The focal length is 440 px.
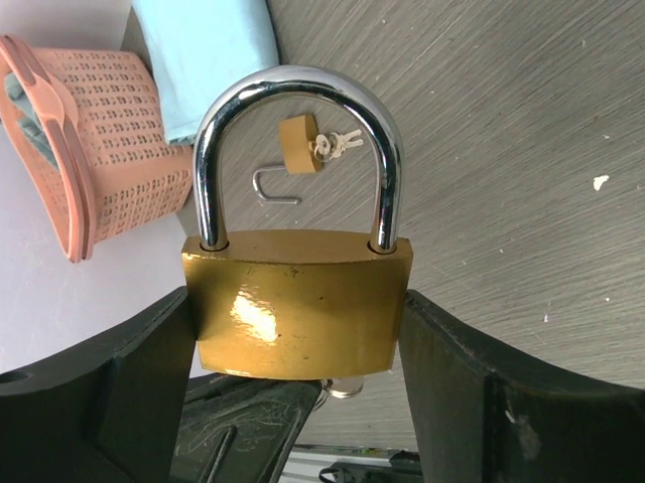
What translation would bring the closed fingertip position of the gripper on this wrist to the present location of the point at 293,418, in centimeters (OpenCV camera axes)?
(-0.1, 4.4, 0.8)

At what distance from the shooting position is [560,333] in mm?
320

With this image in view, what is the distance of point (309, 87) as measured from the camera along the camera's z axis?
10.0 centimetres

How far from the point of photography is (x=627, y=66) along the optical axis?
0.810 feet

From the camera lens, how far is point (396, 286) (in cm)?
13.2

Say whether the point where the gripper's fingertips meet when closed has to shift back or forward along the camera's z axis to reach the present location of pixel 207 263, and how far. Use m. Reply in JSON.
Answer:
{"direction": "back", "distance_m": 0.026}

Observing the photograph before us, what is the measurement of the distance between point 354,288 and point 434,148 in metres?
0.249

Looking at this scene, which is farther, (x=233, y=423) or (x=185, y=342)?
(x=233, y=423)

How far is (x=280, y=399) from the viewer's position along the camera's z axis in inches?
6.06

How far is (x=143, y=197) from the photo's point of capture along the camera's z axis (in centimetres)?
57.5

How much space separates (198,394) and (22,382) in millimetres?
97

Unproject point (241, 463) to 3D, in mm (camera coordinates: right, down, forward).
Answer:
(-30, 83, 160)

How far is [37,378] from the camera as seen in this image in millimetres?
70

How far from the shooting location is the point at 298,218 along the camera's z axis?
1.633 feet

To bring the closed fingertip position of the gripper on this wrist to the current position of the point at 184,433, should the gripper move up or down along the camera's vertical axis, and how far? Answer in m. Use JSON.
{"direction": "down", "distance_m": 0.049}

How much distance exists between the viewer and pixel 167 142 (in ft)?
1.870

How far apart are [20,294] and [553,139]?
2.346 feet

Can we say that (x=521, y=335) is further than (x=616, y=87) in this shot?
Yes

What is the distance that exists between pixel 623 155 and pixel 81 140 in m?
0.535

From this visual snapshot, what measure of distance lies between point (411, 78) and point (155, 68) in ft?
1.285

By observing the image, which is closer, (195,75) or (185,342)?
(185,342)

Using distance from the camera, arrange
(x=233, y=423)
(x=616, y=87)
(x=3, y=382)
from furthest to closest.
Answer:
(x=616, y=87) > (x=233, y=423) > (x=3, y=382)

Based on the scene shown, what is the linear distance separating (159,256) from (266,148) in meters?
0.379

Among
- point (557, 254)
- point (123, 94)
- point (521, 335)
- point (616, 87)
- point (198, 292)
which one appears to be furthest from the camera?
point (123, 94)

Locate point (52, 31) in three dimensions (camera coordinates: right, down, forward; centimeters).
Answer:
(-39.7, -30.9, 62.3)

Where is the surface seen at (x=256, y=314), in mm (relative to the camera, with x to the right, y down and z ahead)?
(-20, 22, 130)

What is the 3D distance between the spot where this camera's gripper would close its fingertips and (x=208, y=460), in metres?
0.070
